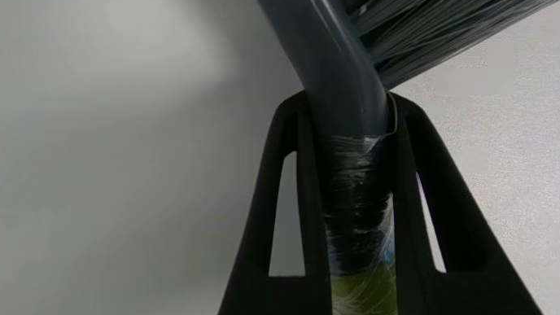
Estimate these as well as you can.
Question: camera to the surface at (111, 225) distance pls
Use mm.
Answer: Around 150 mm.

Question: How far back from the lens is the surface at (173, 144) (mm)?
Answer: It's 148 mm away.

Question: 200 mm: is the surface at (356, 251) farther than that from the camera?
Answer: nope

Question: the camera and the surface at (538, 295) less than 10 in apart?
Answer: yep

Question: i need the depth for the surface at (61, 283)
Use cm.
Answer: Roughly 15.1 cm.

